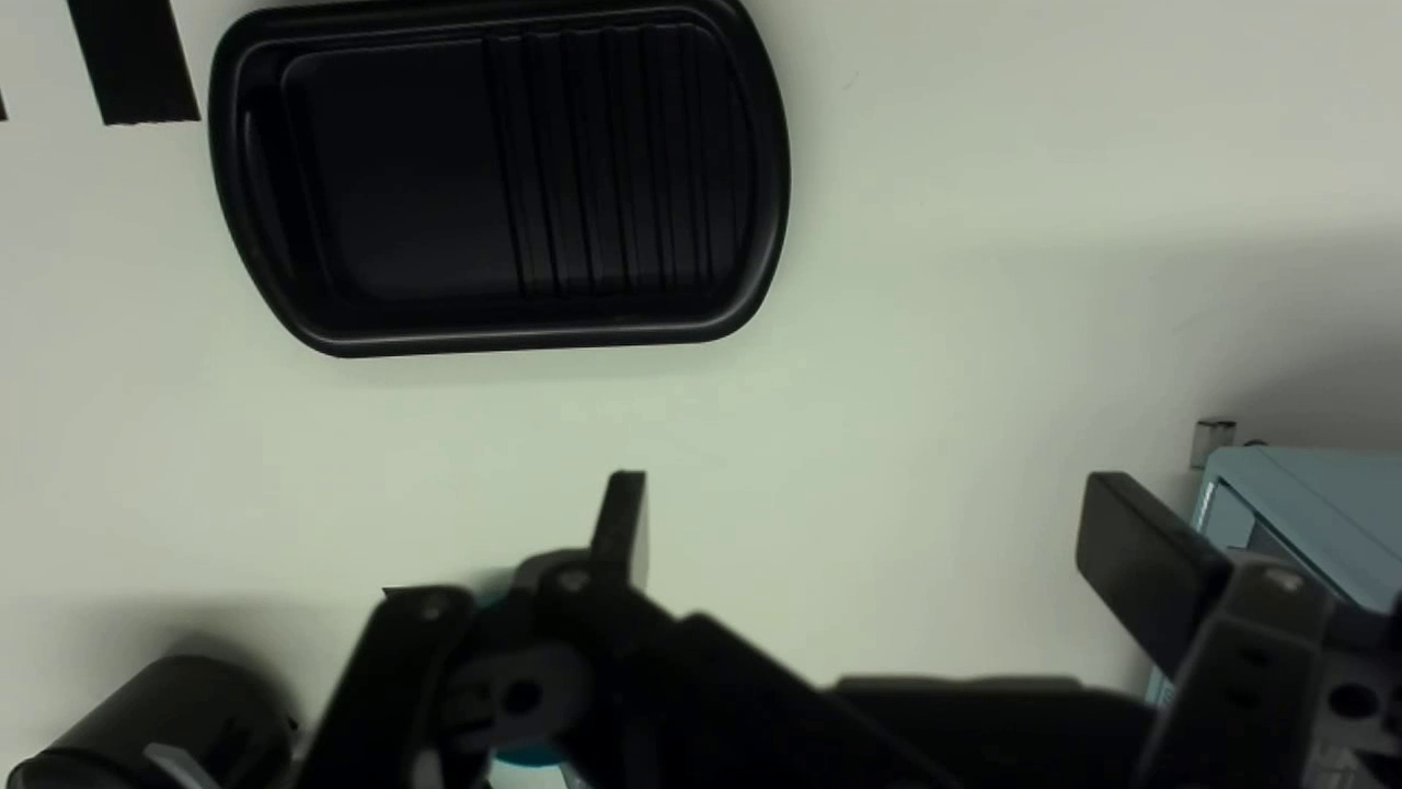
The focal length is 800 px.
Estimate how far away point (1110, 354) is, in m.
0.390
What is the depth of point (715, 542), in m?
0.446
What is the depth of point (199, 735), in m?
0.444
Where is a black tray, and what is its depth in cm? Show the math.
Location: (493, 176)
Opposite edges: (216, 185), (788, 160)
Span in pixels = √((788 - 216)² + (185 - 160)²) = 573 px
True span ≈ 25.8 cm
Depth = focal length × true span / span in pixels = 800 × 25.8 / 573 = 36.0 cm
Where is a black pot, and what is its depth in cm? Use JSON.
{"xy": [192, 706], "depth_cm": 45.5}
